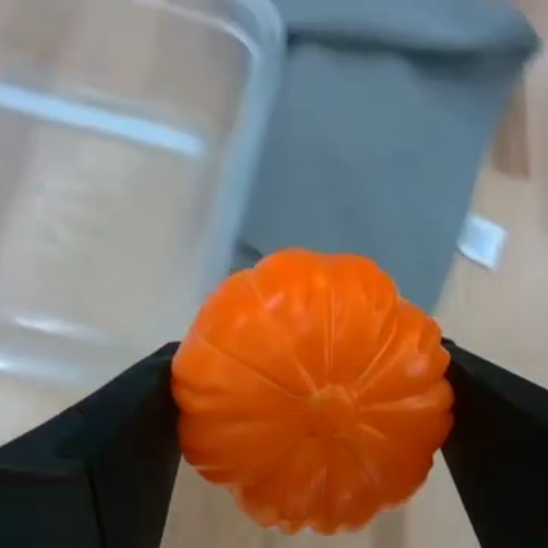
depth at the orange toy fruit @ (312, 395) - 7.7 cm.
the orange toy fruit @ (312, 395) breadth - 4.6 cm.
